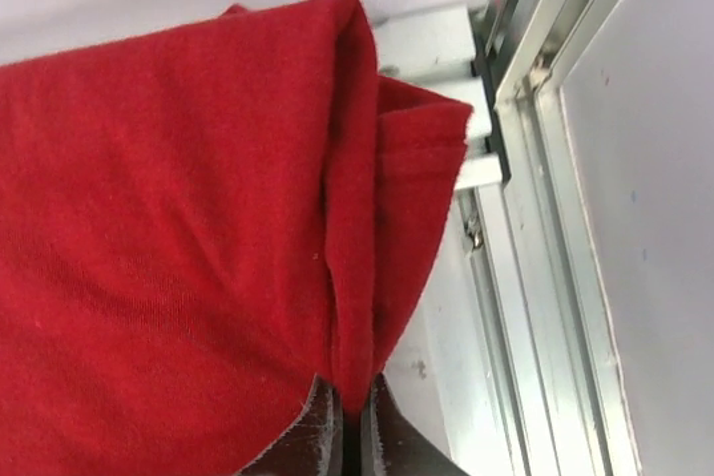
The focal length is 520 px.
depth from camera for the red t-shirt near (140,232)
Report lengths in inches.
5.9 in

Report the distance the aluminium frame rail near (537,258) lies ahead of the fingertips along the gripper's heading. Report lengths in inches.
2.5 in

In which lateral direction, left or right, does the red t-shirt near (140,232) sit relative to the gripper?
Left

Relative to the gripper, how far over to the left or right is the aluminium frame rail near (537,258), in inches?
Right: 2.7 in

